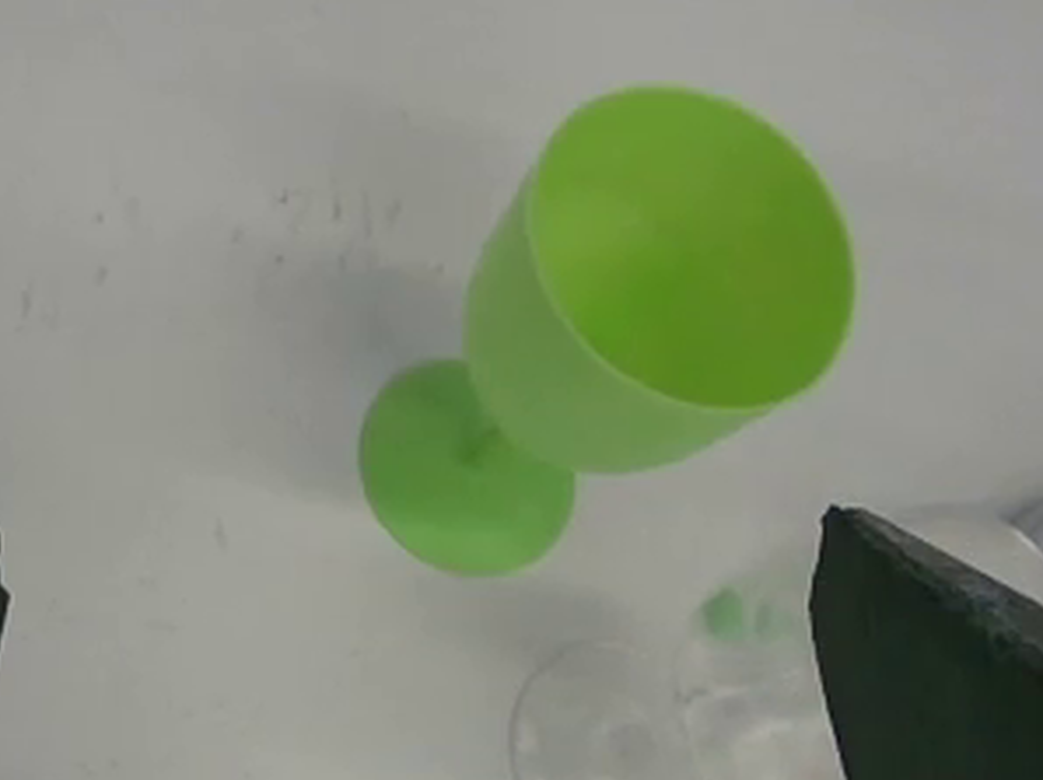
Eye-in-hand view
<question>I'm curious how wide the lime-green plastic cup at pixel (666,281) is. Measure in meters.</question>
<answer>0.069 meters</answer>
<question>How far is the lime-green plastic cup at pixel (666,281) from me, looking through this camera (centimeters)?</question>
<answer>37.5 centimeters</answer>
